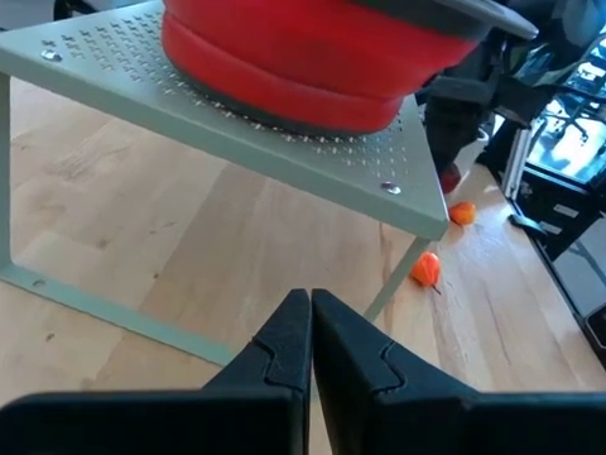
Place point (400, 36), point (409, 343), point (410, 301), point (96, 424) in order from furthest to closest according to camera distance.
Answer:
point (410, 301), point (409, 343), point (400, 36), point (96, 424)

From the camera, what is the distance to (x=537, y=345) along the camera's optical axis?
407 millimetres

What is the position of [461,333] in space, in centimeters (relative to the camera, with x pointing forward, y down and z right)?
(38.1, 9.6, 14.3)

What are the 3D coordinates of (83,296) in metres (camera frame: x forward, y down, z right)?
(0.263, 0.046, -0.148)

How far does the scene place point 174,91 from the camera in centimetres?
19.6

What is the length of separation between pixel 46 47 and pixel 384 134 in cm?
18.8

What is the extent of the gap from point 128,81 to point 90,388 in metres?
0.17

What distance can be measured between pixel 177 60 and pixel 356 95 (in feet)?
0.29

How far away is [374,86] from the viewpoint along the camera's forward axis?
18.0 centimetres

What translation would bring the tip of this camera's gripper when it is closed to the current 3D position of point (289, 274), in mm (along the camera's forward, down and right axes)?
(249, 21, -13)

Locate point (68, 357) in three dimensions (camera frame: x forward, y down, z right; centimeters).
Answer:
(22.9, 7.7, -13.9)

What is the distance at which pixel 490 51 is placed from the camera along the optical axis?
447 mm

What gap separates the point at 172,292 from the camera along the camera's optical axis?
0.29m

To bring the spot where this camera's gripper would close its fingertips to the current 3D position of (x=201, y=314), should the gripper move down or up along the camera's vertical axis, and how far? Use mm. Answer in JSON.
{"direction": "down", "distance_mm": 42}

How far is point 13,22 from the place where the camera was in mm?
2767

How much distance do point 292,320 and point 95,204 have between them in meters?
0.31

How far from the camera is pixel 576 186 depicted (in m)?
0.83

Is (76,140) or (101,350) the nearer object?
(101,350)

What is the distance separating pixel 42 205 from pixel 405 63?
0.29 m

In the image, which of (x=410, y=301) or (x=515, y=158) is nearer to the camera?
(x=410, y=301)

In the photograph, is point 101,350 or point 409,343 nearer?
point 101,350

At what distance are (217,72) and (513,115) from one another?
0.40 m

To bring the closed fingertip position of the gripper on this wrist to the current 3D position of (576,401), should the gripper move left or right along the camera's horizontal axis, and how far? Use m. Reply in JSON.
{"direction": "right", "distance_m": 0.023}

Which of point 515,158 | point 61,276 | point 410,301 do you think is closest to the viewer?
point 61,276

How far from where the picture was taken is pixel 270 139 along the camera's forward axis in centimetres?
19.2

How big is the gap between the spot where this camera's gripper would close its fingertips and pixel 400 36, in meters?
0.11

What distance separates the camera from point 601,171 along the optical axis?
833mm
